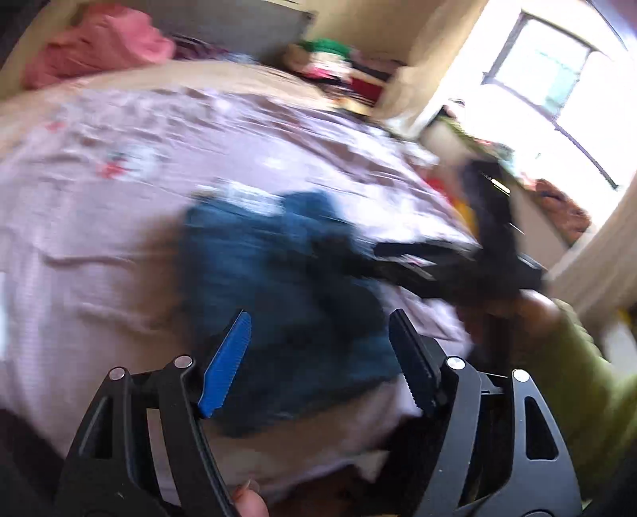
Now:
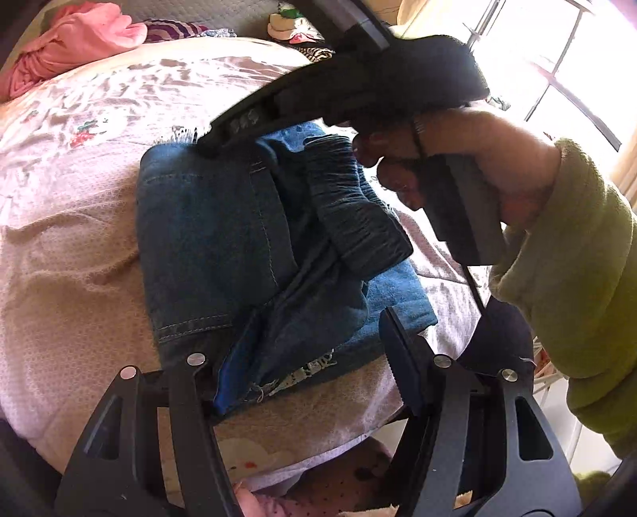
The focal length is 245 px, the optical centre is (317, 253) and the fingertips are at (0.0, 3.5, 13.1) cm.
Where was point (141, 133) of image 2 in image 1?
[171, 179]
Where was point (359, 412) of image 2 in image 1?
[345, 439]
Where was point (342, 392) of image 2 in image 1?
[334, 421]
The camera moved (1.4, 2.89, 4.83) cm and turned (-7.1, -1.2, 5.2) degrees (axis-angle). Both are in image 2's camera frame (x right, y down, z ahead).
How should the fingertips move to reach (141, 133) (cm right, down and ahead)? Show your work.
Match in image 1: (171, 179)
Lens distortion: too large to triangulate
Estimated depth ≈ 19.5 cm
Right of the camera ≈ -19.6 cm
Down from the camera ≈ -13.3 cm
From the fingertips = (right, down, depth) - fingertips = (-19.6, -13.3, 19.5) - (0.0, 3.5, 13.1) = (-19.6, -16.8, 6.4) cm
Between the fingers? no
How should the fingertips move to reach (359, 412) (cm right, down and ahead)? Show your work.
Match in image 1: (345, 439)
Lens distortion: too large to triangulate
Estimated depth ≈ 15.0 cm
Right of the camera ≈ 3.1 cm
Down from the camera ≈ 11.7 cm
From the fingertips = (right, down, depth) - fingertips = (3.1, 11.7, 15.0) - (0.0, 3.5, 13.1) = (3.1, 8.2, 1.9) cm
Between the fingers? no
